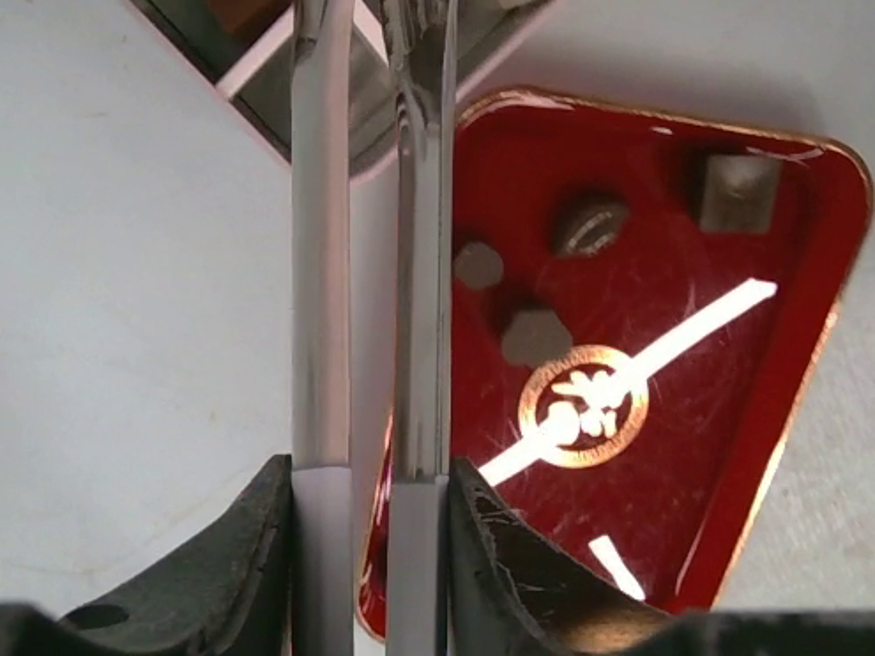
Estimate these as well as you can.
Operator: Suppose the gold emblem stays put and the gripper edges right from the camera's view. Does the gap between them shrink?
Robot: Yes.
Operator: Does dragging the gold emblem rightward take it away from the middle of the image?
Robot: Yes.
